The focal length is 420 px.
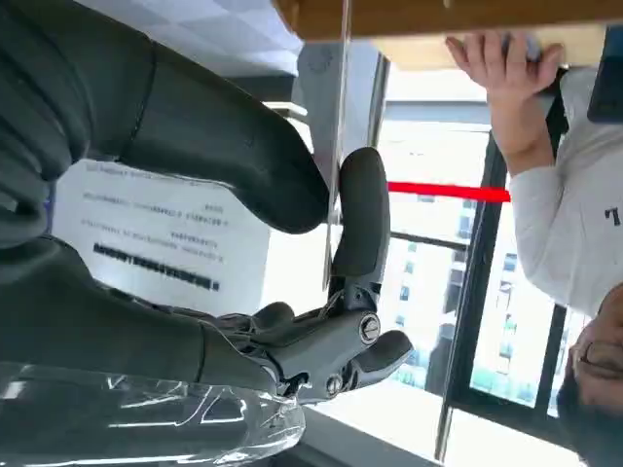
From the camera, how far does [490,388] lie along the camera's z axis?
3116 mm

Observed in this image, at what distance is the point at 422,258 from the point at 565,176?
281.1 centimetres

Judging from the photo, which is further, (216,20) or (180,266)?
(180,266)

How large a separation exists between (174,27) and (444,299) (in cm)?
277.1

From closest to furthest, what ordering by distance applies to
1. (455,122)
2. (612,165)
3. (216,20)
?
(612,165), (216,20), (455,122)

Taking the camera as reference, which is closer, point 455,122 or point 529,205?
point 529,205

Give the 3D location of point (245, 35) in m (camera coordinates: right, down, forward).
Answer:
(-0.398, -1.211, 2.603)

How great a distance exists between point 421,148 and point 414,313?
1473 millimetres

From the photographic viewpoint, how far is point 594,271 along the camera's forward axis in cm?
69.3

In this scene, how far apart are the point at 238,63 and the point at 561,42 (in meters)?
3.042

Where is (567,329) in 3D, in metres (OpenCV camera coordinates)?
(1.790, 0.673, 2.817)

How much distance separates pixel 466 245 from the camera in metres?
3.308

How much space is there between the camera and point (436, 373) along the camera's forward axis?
3408 mm

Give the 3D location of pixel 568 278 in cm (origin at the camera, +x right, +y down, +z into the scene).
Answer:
(46.5, 8.2, 72.7)

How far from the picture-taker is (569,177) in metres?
0.760

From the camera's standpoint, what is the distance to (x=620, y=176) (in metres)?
0.682

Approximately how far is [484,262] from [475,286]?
0.656 ft

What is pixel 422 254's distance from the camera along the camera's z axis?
138.93 inches

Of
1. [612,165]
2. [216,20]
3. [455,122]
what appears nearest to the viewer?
[612,165]

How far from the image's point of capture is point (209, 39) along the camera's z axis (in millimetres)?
2786

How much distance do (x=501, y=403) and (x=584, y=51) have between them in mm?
3171

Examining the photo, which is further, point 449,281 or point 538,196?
point 449,281

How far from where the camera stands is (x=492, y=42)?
1.563 ft
